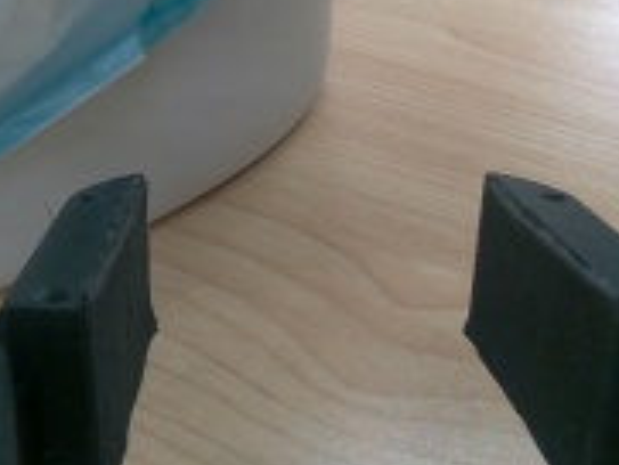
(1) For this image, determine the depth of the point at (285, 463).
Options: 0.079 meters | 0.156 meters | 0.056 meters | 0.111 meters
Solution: 0.156 meters
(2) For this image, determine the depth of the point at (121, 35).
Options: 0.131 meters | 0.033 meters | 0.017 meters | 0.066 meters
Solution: 0.131 meters
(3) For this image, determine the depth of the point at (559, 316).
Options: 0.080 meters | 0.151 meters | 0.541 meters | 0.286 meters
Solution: 0.080 meters
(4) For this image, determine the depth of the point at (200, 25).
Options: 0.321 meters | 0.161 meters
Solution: 0.161 meters
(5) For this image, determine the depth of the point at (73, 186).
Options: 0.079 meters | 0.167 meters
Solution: 0.167 meters
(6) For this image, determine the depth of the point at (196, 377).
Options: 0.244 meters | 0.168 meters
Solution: 0.168 meters
